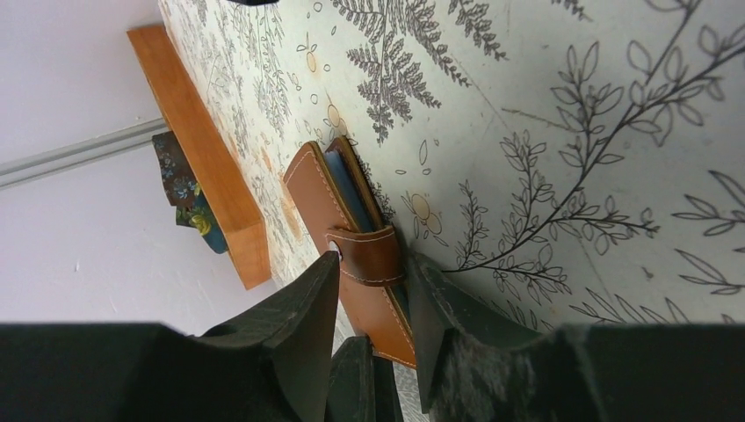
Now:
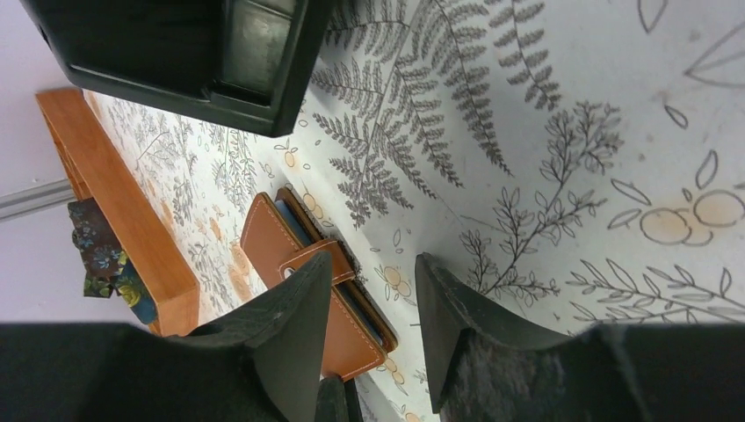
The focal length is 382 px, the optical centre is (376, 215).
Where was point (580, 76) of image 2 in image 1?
out of view
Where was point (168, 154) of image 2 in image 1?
[223, 80]
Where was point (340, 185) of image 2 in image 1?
[360, 87]
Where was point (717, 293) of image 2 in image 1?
out of view
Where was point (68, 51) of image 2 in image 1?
out of view
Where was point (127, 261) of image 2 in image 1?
[200, 192]
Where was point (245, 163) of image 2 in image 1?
[277, 77]
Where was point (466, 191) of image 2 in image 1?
[511, 64]
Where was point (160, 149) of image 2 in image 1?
[218, 75]
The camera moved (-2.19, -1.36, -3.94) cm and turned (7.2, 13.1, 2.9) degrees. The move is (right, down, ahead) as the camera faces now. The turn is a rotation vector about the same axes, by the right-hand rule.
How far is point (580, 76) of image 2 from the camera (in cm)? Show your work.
Match in image 1: out of view, so can't triangulate
Depth by eye ≈ 8.9 cm
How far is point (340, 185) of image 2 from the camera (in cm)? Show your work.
Match in image 1: (360, 87)
Lens distortion: small
Without the rotation = (360, 87) rotated by (-7.2, -13.1, -2.9) degrees = (267, 138)
Parallax in x = 267 − 340 = -73 px
Pixels from centre = 267 − 376 = -109 px
Depth = (focal length × move right − pixels from centre × move ahead) ÷ parallax = (382 × (-2.19) − (-109) × (-3.94)) ÷ (-73) = (-836.58 − 429.46) ÷ (-73) = -1266.04 ÷ (-73) = 17.3 cm
